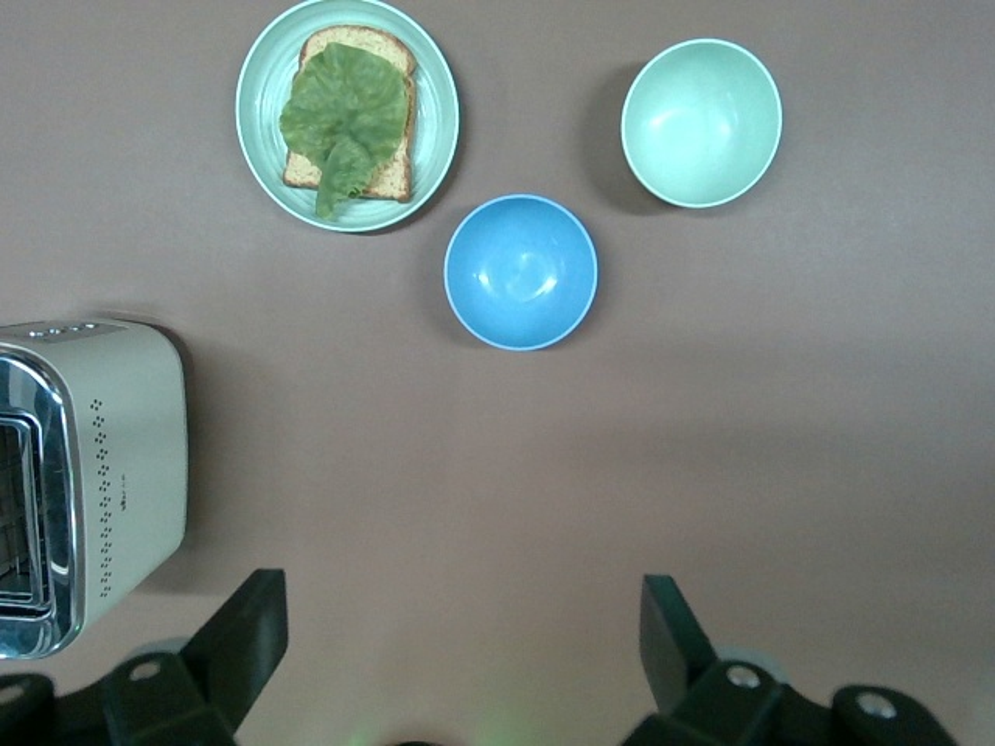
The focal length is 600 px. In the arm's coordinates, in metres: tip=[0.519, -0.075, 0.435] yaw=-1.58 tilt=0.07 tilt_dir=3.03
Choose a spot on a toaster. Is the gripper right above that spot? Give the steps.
Toaster: at (90, 389)
Where the gripper would land: (495, 373)
Error right in the picture ≈ -0.306 m
Error up in the picture ≈ 0.016 m (measured parallel to the ground, though from here the point appears below the landing spot)
Picture right, in the arm's axes = (cos(yaw), sin(yaw)) = (cos(-1.58), sin(-1.58)) = (-0.009, -1.000)
Picture up, in the arm's axes = (-sin(yaw), cos(yaw)) = (1.000, -0.009)
Move = error right * picture right + error up * picture up = -0.306 * (-0.009, -1.000) + 0.016 * (1.000, -0.009) = (0.019, 0.306) m
Goal = tip + move = (0.519, -0.075) + (0.019, 0.306) = (0.538, 0.231) m
Distance to move = sqrt(0.019^2 + 0.306^2) = 0.307 m
Lined up (within 0.02 m)? 0.307 >= 0.02, so no
